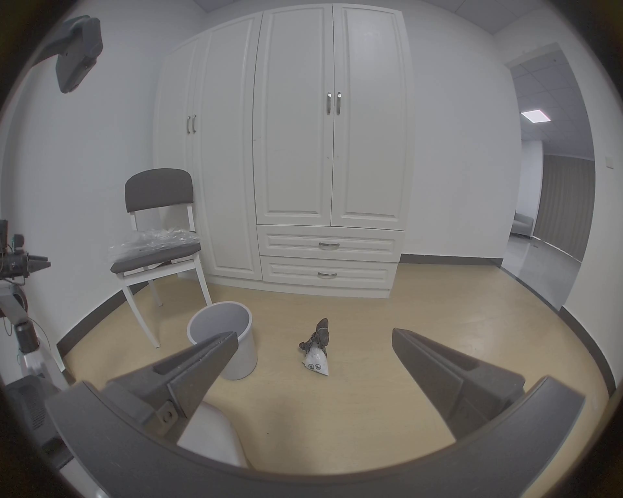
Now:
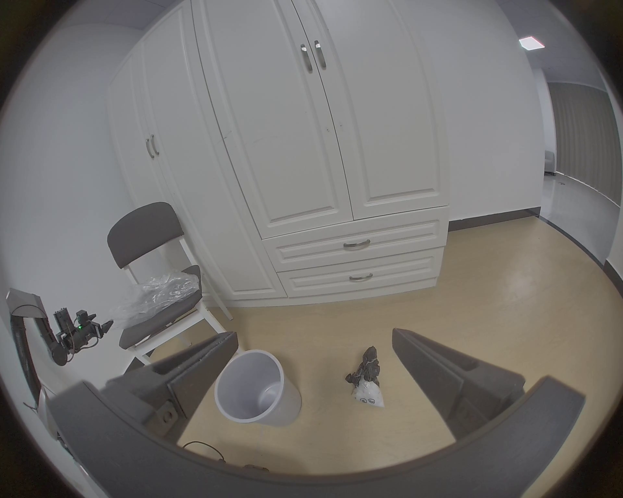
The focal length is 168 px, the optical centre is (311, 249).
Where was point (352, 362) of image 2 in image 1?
[307, 339]
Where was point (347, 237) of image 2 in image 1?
[322, 238]
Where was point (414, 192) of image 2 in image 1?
[379, 215]
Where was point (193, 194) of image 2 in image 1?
[213, 173]
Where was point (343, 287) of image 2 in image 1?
[311, 280]
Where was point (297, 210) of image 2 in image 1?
[291, 208]
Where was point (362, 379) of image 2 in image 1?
[313, 346]
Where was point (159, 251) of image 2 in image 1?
[160, 214]
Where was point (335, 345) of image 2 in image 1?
[295, 324]
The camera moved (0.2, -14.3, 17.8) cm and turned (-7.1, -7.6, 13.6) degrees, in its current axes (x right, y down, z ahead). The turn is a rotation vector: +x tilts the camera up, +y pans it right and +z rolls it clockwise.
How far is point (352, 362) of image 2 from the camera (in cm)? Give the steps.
Same point in image 1: (307, 339)
Lens distortion: too large to triangulate
Depth by eye ≈ 58.2 cm
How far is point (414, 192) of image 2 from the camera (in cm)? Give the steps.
Same point in image 1: (379, 215)
Lens distortion: too large to triangulate
Depth by eye ≈ 54.5 cm
